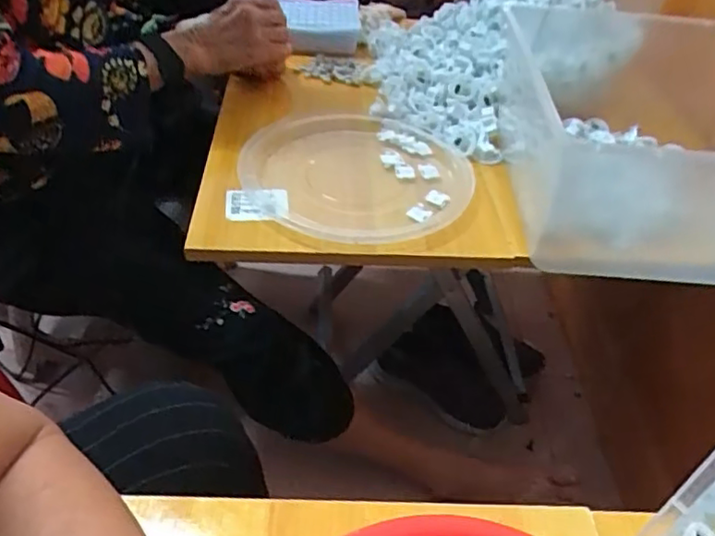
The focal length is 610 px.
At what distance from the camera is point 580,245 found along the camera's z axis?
57.1 cm

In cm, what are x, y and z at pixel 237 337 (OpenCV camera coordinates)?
(-14.0, 8.2, 71.6)

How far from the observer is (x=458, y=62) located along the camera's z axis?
0.779m

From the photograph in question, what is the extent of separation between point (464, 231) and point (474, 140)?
0.152 metres

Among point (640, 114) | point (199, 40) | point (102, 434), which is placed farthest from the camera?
point (640, 114)

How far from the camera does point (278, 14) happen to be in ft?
2.217

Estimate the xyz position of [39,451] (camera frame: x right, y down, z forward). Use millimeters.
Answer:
(-166, 95, 318)

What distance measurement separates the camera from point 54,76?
564 millimetres

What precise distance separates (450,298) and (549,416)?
326mm

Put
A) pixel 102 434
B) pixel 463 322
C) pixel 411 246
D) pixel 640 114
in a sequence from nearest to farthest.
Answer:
1. pixel 102 434
2. pixel 411 246
3. pixel 640 114
4. pixel 463 322

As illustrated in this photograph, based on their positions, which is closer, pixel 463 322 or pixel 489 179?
pixel 489 179

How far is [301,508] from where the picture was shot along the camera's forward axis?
37.1cm

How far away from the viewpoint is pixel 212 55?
65.8 cm

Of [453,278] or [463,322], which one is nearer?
[453,278]

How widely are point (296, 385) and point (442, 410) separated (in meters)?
0.352

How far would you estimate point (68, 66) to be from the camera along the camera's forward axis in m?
0.570

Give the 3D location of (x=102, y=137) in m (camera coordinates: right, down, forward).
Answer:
(-0.250, -0.128, 0.598)

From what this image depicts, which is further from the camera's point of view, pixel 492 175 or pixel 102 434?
pixel 492 175

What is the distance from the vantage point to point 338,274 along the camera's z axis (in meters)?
1.104

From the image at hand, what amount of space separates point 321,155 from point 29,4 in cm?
34.5

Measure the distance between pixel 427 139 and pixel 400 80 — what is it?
122 mm

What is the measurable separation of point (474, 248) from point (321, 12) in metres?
0.467

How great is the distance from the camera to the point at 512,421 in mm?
992
